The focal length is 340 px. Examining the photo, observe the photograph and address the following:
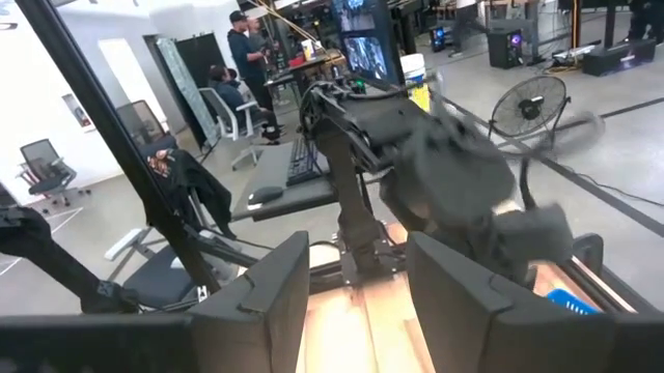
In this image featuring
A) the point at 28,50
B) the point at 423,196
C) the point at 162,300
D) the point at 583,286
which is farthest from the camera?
the point at 28,50

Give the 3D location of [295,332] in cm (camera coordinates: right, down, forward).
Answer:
(-0.8, 3.4, 8.1)

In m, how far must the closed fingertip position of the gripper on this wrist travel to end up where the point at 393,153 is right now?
0.21

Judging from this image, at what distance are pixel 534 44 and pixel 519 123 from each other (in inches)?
109.22

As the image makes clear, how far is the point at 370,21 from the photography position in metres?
0.93

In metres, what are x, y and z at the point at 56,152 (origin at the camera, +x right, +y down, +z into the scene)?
(-4.040, -0.543, 4.950)

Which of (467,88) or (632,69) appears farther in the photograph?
(467,88)

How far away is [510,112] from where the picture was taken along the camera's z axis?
2.73 meters

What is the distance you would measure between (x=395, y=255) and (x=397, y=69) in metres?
0.49

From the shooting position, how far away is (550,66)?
4.41 metres

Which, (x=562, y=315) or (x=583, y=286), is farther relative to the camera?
(x=583, y=286)

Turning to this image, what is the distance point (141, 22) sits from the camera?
4.84 m

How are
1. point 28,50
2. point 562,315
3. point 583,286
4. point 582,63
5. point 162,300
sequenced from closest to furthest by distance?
point 562,315 → point 583,286 → point 162,300 → point 582,63 → point 28,50

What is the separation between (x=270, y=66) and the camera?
412.7 centimetres

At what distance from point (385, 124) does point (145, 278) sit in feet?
6.25

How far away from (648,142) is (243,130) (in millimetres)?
3571

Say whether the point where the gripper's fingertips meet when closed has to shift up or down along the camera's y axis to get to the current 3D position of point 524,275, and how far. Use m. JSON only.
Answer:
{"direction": "down", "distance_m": 0.057}

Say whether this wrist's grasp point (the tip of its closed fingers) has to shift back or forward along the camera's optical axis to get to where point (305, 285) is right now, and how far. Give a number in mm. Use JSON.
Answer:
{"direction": "back", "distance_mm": 17}

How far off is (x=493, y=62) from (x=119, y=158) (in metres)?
5.84

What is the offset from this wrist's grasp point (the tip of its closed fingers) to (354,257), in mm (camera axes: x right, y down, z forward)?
(50, 139, 665)

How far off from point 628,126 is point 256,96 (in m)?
3.62

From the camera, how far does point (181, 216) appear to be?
689 millimetres

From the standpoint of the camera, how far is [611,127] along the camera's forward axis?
8.876ft

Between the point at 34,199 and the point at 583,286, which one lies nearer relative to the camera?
the point at 583,286

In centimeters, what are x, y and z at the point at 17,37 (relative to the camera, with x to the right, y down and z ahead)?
(-415.8, -203.2, 446.5)

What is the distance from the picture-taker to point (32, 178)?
489.0cm

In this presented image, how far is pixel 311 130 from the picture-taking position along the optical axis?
54.2 cm
